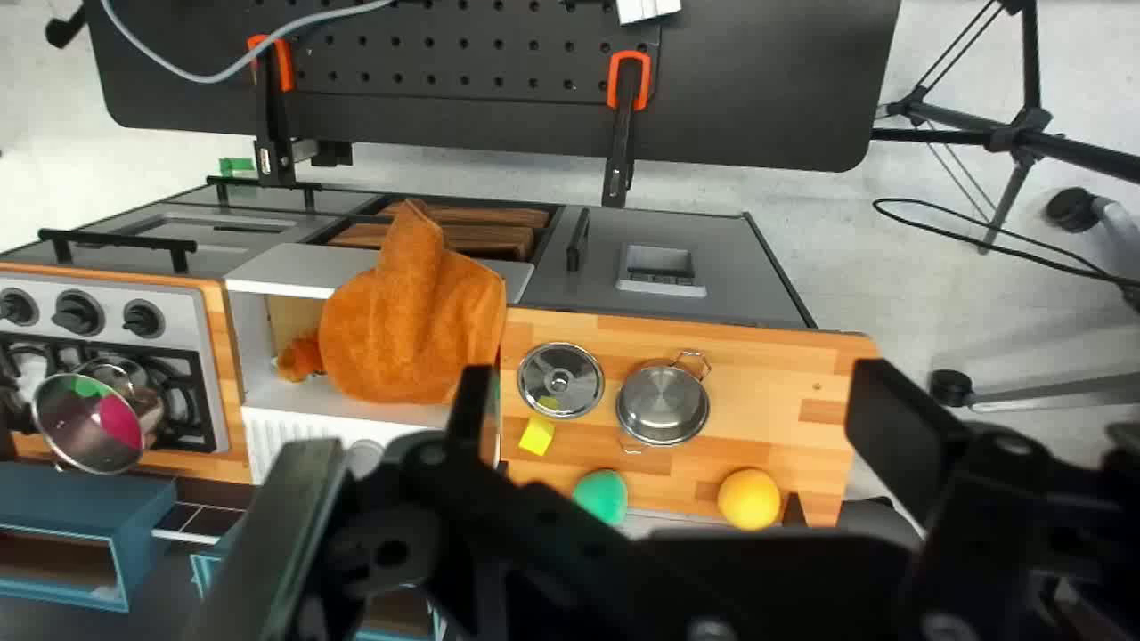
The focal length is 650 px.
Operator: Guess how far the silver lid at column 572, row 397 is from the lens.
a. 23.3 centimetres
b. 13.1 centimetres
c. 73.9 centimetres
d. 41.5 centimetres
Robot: c. 73.9 centimetres
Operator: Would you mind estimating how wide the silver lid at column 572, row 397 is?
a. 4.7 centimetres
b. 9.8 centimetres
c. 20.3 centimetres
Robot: b. 9.8 centimetres
